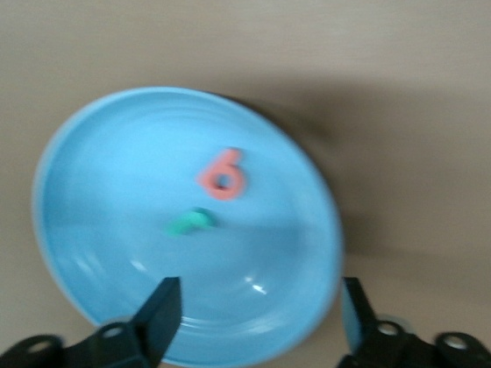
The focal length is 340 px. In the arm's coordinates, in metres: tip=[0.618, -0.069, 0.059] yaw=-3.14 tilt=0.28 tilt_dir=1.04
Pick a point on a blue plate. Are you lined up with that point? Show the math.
Blue plate: at (135, 205)
Where the gripper would land: (280, 227)
Offset right in the image ≈ -0.099 m
Offset up in the image ≈ 0.011 m
Image right, in the arm's axes = (cos(yaw), sin(yaw)) = (cos(-3.14), sin(-3.14)) = (-1.000, -0.002)
Image up, in the arm's axes = (-sin(yaw), cos(yaw)) = (0.002, -1.000)
Move = offset right · image right + offset up · image up = -0.099 · (-1.000, -0.002) + 0.011 · (0.002, -1.000) = (0.099, -0.011) m
Target = tip + move = (0.618, -0.069) + (0.099, -0.011) = (0.717, -0.080) m
Length of the move = √(0.099² + (-0.011)²) = 0.100 m
Lined up (within 0.02 m)? 0.100 ≥ 0.02, so no
